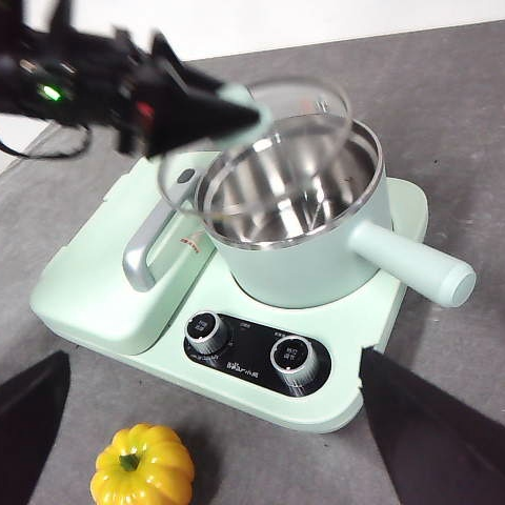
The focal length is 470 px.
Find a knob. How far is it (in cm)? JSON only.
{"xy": [293, 355], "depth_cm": 35.4}
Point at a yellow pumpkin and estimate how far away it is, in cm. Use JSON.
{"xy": [145, 467], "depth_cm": 36.7}
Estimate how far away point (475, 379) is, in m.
0.366
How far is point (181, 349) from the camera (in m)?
0.421
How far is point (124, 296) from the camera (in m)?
0.446
